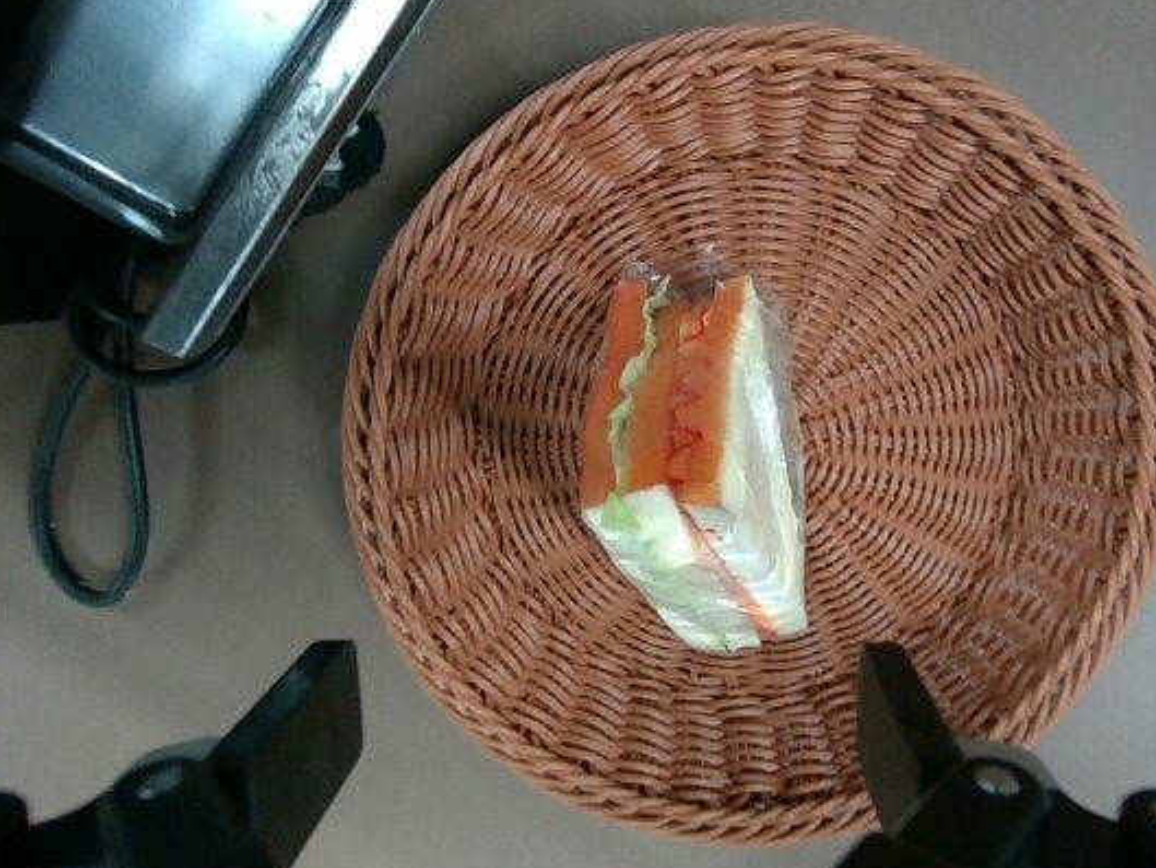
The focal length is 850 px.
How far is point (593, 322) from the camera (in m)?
0.323
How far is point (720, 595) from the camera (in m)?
0.271
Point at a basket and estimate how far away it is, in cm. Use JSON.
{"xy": [1001, 289], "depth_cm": 32.8}
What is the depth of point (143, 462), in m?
0.336
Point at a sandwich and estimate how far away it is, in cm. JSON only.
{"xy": [696, 466], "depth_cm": 21.9}
